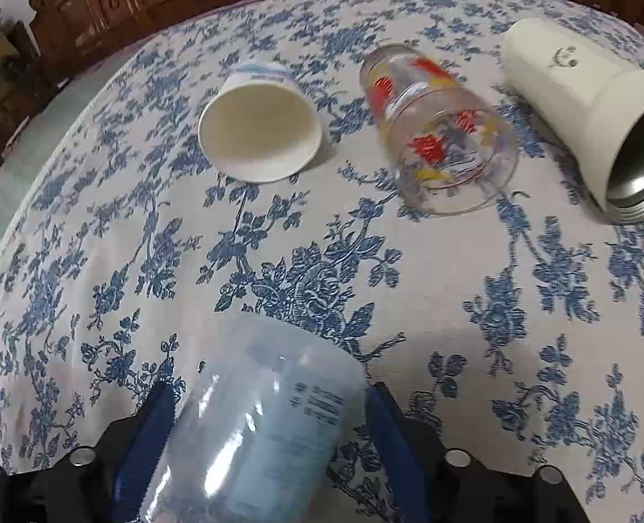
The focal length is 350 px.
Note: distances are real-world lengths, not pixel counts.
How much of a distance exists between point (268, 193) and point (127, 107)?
31.2 cm

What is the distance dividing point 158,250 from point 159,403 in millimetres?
140

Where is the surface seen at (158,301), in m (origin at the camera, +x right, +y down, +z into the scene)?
(-0.097, 0.023, 0.188)

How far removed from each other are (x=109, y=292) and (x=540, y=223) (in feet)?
0.897

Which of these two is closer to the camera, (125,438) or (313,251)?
(125,438)

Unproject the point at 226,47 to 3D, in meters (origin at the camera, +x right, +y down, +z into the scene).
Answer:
(-0.115, -0.294, 0.388)

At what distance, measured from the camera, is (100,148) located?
32.8 centimetres

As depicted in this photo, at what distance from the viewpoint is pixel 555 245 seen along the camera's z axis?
154 mm

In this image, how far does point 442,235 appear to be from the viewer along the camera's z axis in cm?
17.1

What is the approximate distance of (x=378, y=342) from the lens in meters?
0.150

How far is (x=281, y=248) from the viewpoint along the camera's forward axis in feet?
0.615

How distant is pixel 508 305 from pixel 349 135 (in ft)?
0.489

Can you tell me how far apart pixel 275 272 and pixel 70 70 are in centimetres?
191.1

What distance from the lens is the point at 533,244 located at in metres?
0.157

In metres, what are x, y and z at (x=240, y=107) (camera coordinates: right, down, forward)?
(-0.044, -0.090, 0.181)

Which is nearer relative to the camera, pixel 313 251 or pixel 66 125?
pixel 313 251

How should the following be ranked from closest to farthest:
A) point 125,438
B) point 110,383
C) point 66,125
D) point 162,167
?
1. point 125,438
2. point 110,383
3. point 162,167
4. point 66,125

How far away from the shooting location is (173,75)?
38.4 cm

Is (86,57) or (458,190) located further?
(86,57)

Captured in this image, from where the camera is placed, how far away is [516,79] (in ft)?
0.617

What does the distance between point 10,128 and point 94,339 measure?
5.679 feet

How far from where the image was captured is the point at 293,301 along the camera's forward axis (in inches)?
6.65

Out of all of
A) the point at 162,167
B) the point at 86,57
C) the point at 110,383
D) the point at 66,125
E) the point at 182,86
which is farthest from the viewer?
the point at 86,57
